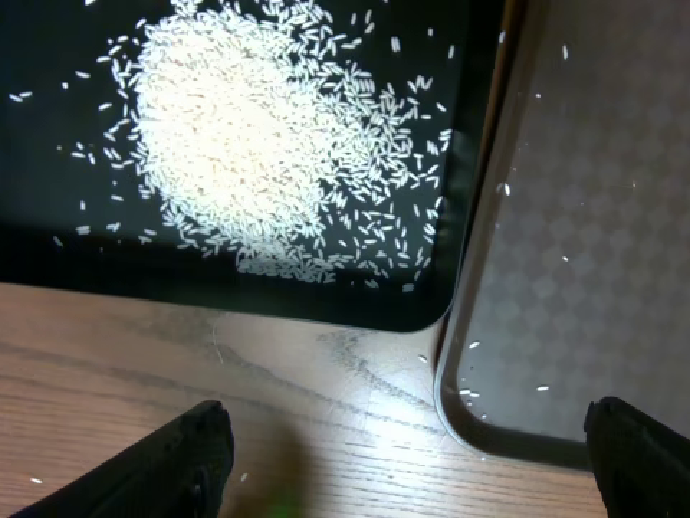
1. To get the tool pointing straight at the black tray @ <10, 173>, which way do I go and by how much, in inches?
8.3 in left and 0.2 in up
2. how far do the fingers have to go forward to get to the black tray @ <10, 173>
Give it in inches.
6.7 in
